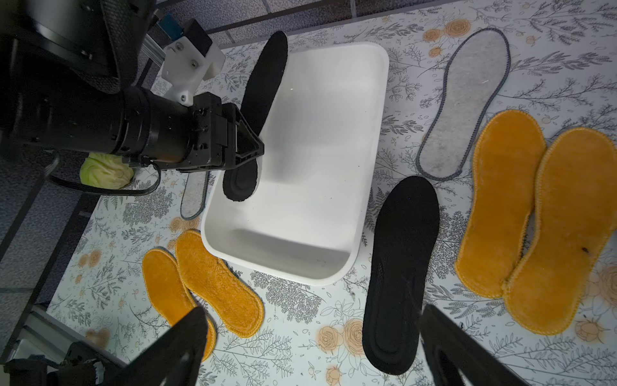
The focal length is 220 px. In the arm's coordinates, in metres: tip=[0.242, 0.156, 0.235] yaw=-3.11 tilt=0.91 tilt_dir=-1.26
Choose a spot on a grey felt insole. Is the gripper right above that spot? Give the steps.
Grey felt insole: at (467, 99)
Going straight down, the gripper lands at: (366, 300)
Offset right in the picture: about 0.173 m
Offset up in the picture: about 0.263 m
Picture right, in the arm's axes = (cos(yaw), sin(yaw)) = (cos(-3.11), sin(-3.11)) = (-1.000, -0.032)
Picture up, in the arm's axes = (-sin(yaw), cos(yaw)) = (0.032, -1.000)
Move = offset right * picture right + offset up * picture up = 0.173 * (-1.000, -0.032) + 0.263 * (0.032, -1.000) = (-0.165, -0.269) m
Target = tip + move = (0.242, 0.156) + (-0.165, -0.269) = (0.077, -0.113) m
Length of the move = sqrt((-0.165)^2 + (-0.269)^2) = 0.316 m
Lined up (within 0.02 m)? 0.316 >= 0.02, so no
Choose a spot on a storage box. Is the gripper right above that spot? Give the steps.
Storage box: at (317, 173)
Going straight down, the gripper lands at: (366, 300)
Offset right in the picture: about -0.065 m
Offset up in the picture: about 0.183 m
Picture right, in the arm's axes = (cos(yaw), sin(yaw)) = (cos(-3.11), sin(-3.11)) = (-1.000, -0.032)
Picture up, in the arm's axes = (-sin(yaw), cos(yaw)) = (0.032, -1.000)
Move = offset right * picture right + offset up * picture up = -0.065 * (-1.000, -0.032) + 0.183 * (0.032, -1.000) = (0.071, -0.181) m
Target = tip + move = (0.242, 0.156) + (0.071, -0.181) = (0.313, -0.025) m
Length of the move = sqrt(0.071^2 + (-0.181)^2) = 0.194 m
Lined up (within 0.02 m)? 0.194 >= 0.02, so no
